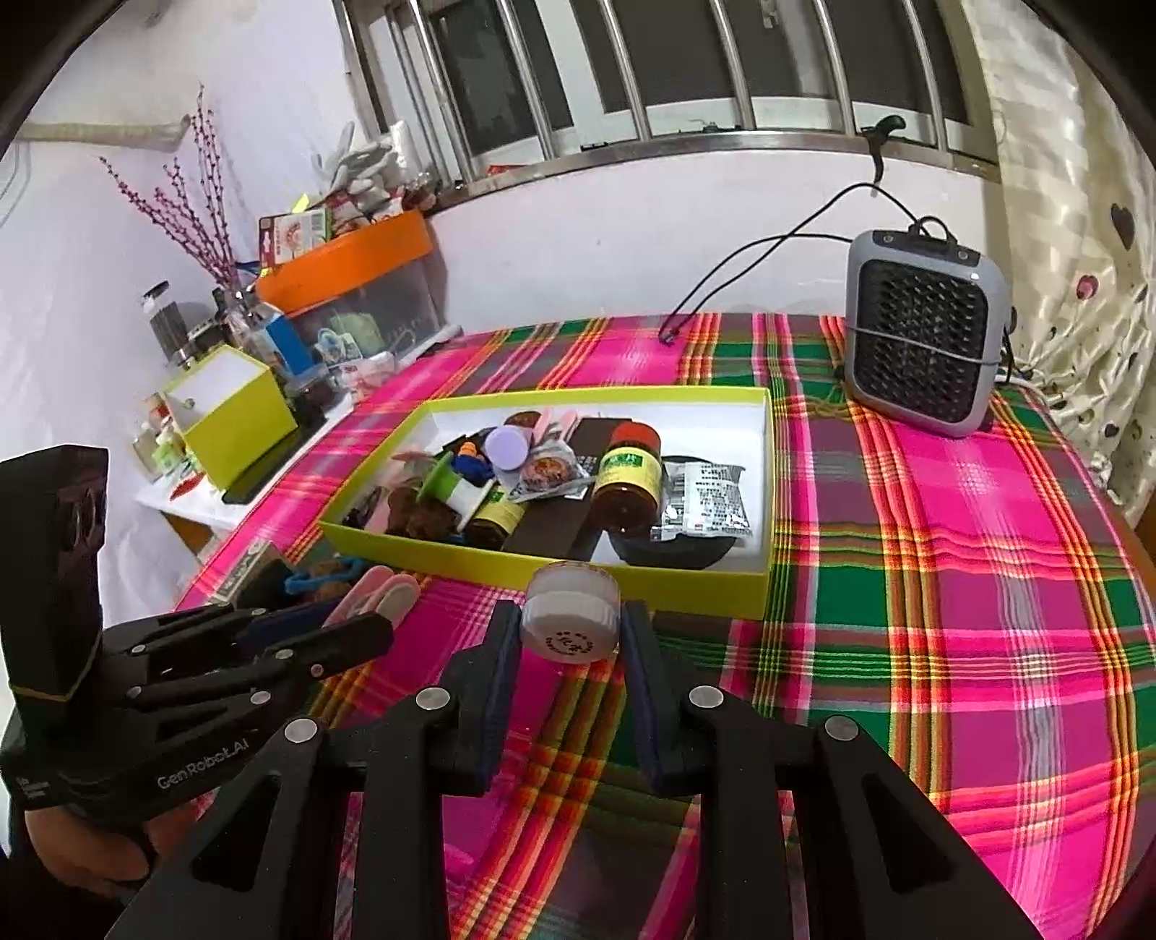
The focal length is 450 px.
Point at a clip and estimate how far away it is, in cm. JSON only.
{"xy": [375, 589], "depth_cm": 17.5}
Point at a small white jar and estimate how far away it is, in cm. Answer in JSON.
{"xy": [570, 614], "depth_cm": 11.0}
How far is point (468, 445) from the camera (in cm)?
28.3
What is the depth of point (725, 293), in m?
0.552
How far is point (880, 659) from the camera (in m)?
0.150
